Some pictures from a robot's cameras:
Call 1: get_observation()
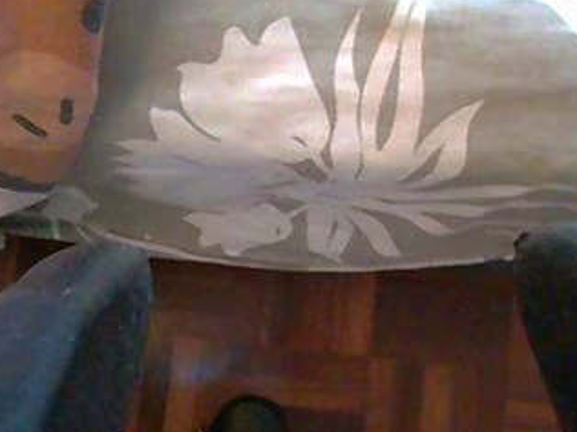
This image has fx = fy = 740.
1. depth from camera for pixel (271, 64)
about 27.0 centimetres
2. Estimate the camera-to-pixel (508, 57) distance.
about 26.7 centimetres
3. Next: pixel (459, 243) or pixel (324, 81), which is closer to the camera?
pixel (324, 81)
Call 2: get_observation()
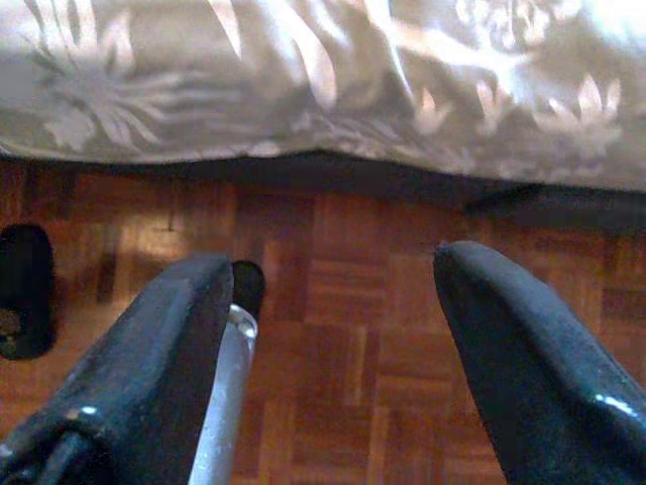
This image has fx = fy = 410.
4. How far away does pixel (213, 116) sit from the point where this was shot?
about 31.4 centimetres
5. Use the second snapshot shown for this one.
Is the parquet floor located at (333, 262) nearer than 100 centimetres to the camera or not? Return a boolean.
true
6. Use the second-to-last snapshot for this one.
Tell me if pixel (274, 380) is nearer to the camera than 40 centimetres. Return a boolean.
false
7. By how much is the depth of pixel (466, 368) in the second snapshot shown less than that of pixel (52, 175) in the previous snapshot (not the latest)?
19.9 centimetres
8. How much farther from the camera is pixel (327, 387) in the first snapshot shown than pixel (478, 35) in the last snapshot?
41.3 centimetres
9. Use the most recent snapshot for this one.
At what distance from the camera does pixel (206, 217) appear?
about 65.2 centimetres
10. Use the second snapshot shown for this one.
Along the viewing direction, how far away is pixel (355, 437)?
about 67.8 centimetres
